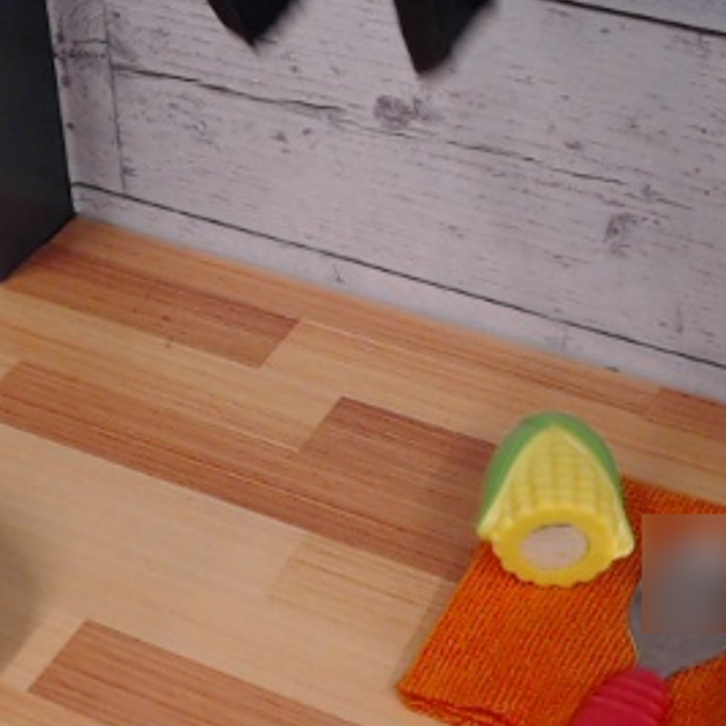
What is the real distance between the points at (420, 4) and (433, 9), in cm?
0.3
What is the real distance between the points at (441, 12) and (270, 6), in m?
0.066
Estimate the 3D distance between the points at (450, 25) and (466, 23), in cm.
1.7
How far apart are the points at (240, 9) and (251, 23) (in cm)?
0.6
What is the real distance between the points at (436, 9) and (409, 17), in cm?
0.8
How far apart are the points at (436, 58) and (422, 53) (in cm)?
0.4
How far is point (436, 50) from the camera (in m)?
0.379
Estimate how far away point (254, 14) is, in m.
0.416
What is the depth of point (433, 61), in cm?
38.4
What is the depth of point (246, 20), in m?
0.414
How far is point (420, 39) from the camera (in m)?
0.379
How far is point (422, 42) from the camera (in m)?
0.379
